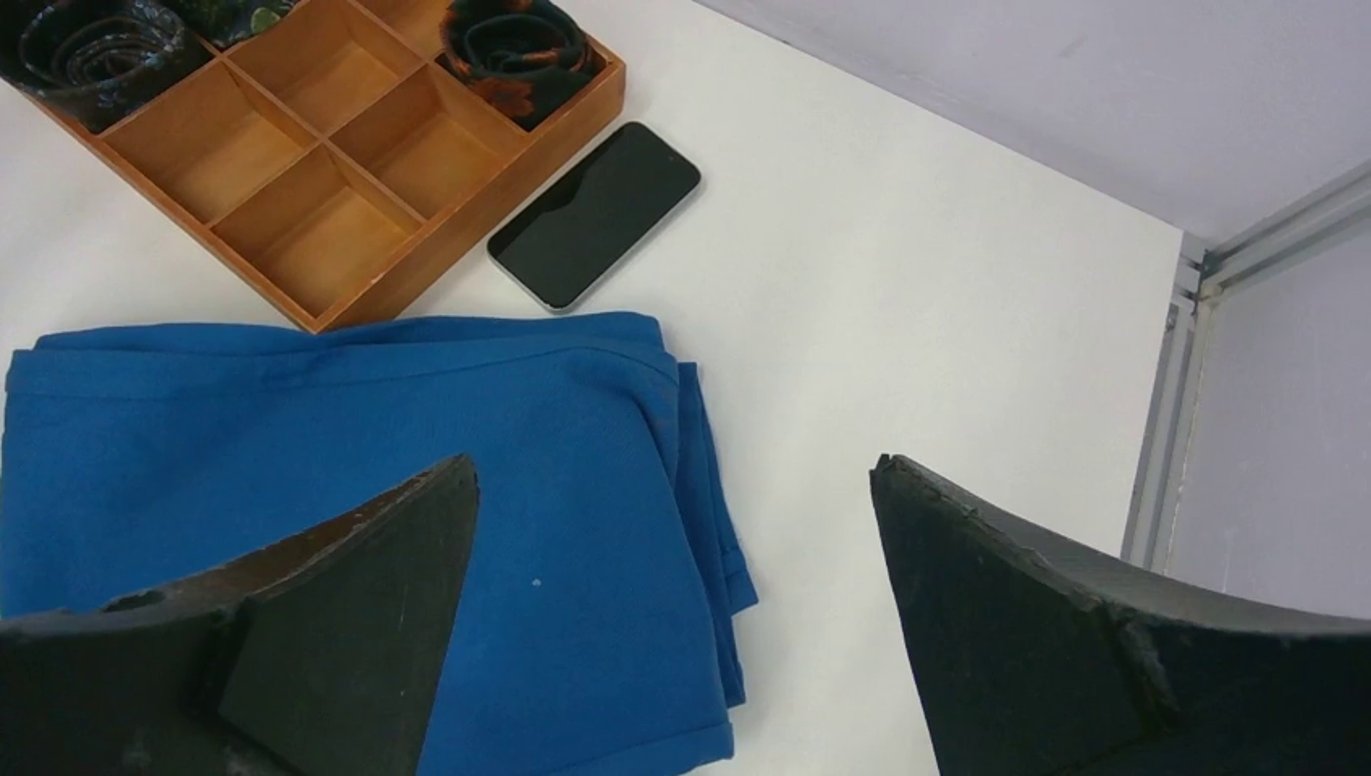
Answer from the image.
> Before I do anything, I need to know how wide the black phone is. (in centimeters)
7.0
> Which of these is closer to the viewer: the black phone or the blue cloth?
blue cloth
